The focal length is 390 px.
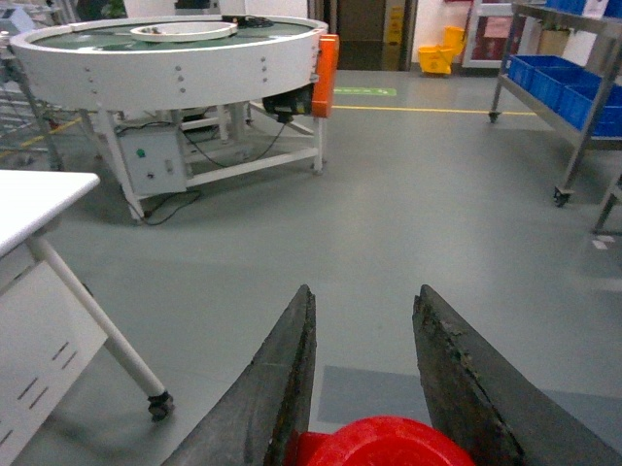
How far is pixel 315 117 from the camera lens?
223.3 centimetres

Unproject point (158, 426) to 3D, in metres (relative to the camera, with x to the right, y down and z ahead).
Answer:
(-0.462, 0.541, 1.130)

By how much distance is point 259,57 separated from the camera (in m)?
1.738

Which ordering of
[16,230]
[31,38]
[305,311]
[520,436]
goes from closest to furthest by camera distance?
[520,436], [305,311], [16,230], [31,38]

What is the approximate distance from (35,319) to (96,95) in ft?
3.921

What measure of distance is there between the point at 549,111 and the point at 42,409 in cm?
271.8

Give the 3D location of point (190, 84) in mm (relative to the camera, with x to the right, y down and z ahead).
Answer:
(-538, -666, 1647)

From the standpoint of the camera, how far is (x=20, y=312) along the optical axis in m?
0.771

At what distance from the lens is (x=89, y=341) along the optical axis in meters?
0.918

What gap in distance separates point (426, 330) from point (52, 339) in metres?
0.970

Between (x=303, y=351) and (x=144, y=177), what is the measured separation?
2009mm

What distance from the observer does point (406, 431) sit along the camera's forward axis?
6.2 centimetres

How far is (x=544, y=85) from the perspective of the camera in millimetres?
2454

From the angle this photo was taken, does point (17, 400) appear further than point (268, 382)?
Yes

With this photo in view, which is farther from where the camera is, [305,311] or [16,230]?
[16,230]

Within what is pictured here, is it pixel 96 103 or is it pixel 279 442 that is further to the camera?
pixel 96 103

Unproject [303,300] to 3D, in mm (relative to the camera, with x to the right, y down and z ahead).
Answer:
(-3, 14, 91)

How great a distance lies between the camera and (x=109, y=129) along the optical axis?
5.629ft

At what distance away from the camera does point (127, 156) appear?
1805 mm

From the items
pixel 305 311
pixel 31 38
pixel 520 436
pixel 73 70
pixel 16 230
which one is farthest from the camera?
pixel 31 38

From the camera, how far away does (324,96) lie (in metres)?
2.085

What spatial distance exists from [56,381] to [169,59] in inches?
50.62

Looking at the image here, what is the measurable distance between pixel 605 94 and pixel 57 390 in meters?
2.381
